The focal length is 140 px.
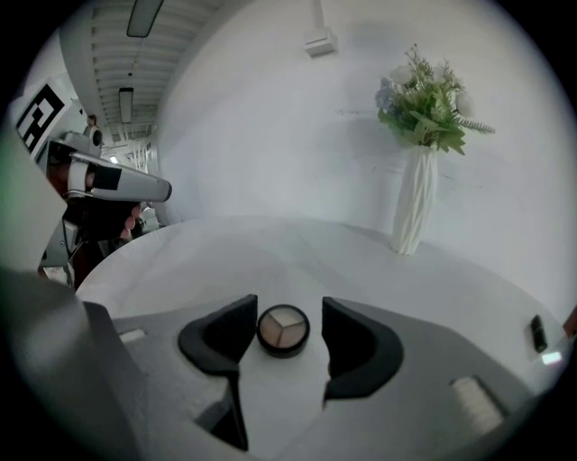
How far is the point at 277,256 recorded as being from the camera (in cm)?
24.4

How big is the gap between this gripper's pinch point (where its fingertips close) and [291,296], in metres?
0.063

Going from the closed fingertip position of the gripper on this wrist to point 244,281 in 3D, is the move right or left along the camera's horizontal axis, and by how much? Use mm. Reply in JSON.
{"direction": "left", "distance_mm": 60}

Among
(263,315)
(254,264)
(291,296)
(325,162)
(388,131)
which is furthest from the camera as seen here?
(325,162)

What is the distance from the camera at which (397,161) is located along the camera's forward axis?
0.259 metres

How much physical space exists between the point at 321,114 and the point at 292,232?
0.348 meters

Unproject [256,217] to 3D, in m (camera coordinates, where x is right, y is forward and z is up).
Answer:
(-0.119, 0.459, 0.045)

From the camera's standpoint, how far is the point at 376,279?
181mm

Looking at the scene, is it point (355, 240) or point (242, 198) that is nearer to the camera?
point (355, 240)

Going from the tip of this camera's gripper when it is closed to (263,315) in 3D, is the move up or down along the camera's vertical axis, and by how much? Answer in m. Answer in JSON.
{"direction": "down", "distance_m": 0.029}

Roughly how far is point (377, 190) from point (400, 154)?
0.355ft

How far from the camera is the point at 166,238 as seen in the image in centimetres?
30.3

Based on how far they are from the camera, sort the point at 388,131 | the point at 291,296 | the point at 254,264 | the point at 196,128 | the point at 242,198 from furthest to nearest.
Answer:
the point at 196,128
the point at 242,198
the point at 388,131
the point at 254,264
the point at 291,296

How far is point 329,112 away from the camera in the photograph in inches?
11.83

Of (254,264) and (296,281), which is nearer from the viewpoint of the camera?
(296,281)

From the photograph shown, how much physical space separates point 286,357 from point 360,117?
0.473m

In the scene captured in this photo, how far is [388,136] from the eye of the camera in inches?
9.80

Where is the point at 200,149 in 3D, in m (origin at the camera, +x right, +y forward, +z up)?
(-0.599, 0.725, 0.536)

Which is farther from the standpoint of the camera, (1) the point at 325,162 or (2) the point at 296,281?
(1) the point at 325,162

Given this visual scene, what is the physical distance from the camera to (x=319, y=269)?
20.9 cm

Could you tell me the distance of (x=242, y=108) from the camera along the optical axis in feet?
1.466

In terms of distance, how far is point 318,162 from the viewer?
371 millimetres

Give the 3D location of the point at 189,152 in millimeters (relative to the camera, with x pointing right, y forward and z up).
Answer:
(-794, 834, 614)

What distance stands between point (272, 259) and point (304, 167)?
0.309 m

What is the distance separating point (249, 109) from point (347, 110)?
15.57 inches

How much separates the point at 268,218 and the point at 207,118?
0.766m

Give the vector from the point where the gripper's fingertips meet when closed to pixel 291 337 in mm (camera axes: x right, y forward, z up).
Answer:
(8, -9, -38)
